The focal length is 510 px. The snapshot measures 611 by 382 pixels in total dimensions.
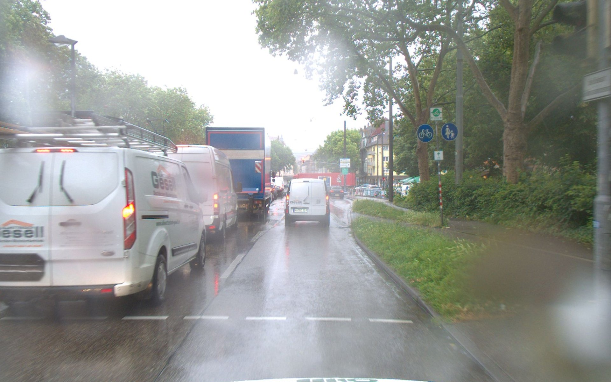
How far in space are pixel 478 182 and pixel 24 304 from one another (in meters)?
19.7

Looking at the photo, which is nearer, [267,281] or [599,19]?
[599,19]

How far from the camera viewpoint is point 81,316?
5.60 metres

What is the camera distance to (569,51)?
15.2 ft

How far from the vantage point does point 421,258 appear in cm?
906

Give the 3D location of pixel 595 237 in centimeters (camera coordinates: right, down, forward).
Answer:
(652, 109, 1176)

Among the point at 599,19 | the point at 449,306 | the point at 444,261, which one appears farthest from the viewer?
the point at 444,261

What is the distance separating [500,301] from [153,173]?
4.54m

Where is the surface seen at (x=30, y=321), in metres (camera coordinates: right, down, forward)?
(-2.88, 1.30, 5.28)

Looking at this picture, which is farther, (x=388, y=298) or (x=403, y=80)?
(x=403, y=80)

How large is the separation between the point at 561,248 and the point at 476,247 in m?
3.62

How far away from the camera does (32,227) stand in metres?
5.68

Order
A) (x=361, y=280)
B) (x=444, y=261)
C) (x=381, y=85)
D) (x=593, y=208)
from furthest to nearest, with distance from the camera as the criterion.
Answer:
(x=381, y=85), (x=593, y=208), (x=361, y=280), (x=444, y=261)

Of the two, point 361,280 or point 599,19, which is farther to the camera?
point 361,280

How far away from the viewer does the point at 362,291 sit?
7.52 m

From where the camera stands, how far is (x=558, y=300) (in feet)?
20.0

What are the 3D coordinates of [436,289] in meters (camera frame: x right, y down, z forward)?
(1.70, 1.30, 6.93)

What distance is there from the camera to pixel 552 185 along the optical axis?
14.6m

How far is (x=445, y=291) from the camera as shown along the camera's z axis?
6.69 meters

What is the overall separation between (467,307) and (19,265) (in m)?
4.96

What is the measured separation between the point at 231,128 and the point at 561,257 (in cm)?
1542

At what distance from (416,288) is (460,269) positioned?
0.89 metres

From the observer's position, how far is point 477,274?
709 centimetres
